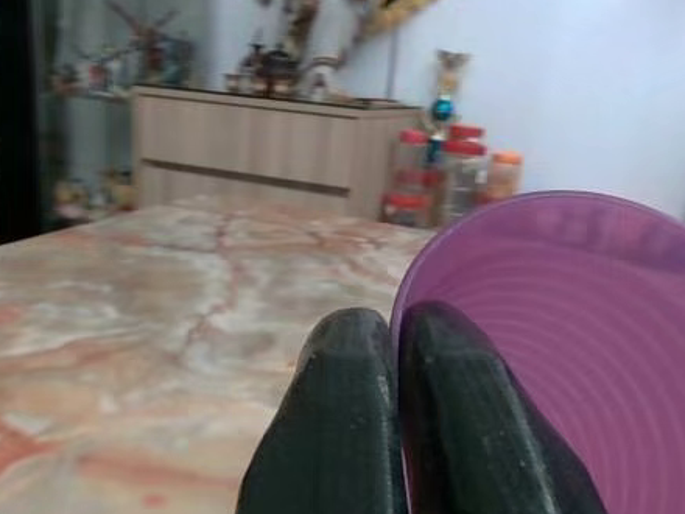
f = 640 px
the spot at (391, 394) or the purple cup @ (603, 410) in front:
the spot at (391, 394)
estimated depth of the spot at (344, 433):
64 millimeters
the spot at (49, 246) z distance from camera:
751 millimeters
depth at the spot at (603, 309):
131 millimeters
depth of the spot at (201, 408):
429 millimeters
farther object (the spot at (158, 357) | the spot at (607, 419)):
the spot at (158, 357)
